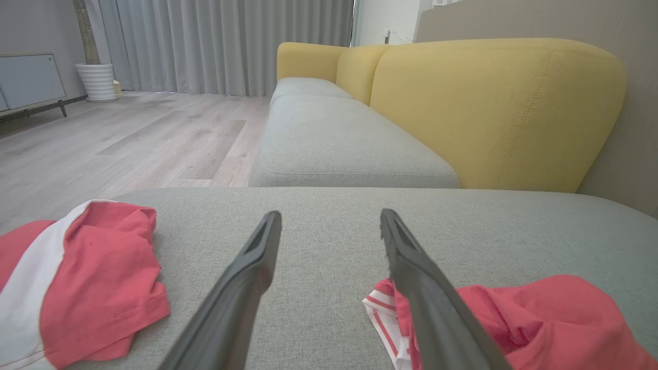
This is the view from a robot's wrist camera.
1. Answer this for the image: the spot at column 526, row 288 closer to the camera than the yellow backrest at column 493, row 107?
Yes
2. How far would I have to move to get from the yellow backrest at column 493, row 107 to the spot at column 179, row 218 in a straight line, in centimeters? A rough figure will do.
73 centimeters
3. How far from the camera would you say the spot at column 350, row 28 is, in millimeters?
3294 millimeters
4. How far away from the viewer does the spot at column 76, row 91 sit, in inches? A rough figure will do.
96 inches
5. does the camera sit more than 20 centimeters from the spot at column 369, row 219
Yes
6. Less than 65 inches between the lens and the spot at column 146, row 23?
No
